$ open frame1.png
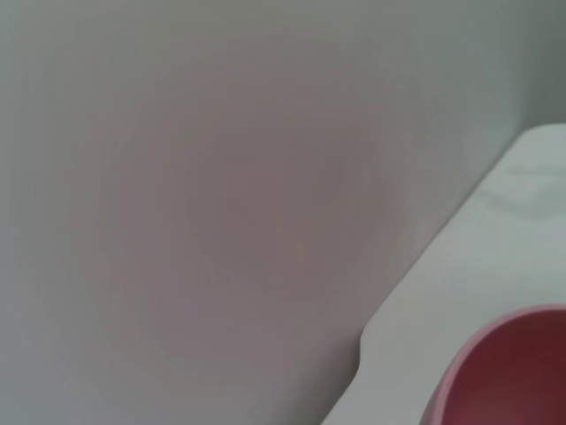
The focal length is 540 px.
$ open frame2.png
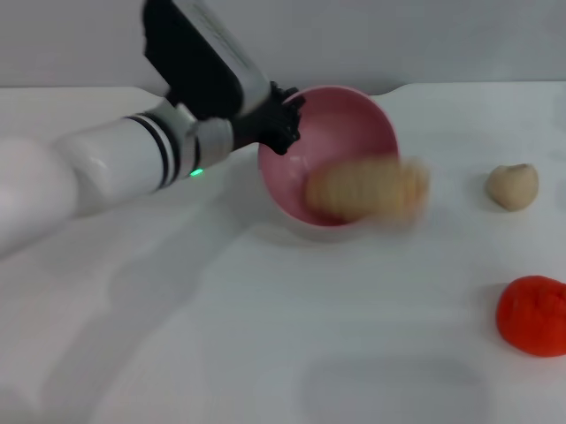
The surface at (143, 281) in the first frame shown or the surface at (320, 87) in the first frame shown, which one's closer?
the surface at (143, 281) in the first frame shown

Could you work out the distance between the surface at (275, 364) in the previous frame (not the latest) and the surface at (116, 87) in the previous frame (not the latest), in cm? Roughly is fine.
22 cm

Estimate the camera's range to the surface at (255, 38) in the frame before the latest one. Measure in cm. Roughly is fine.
36 cm

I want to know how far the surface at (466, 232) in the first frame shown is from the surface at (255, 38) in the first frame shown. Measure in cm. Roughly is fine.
29 cm

